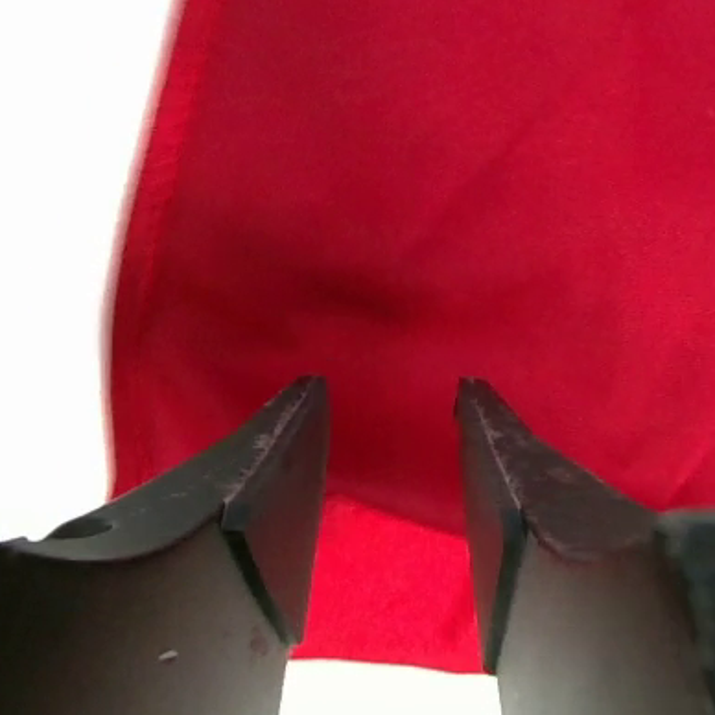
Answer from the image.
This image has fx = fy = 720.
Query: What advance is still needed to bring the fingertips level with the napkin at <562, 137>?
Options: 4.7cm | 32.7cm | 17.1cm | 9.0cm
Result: 4.7cm
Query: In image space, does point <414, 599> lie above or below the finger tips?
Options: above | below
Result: below
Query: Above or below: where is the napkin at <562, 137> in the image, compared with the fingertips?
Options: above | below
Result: above
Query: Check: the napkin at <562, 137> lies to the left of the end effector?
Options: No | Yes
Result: No
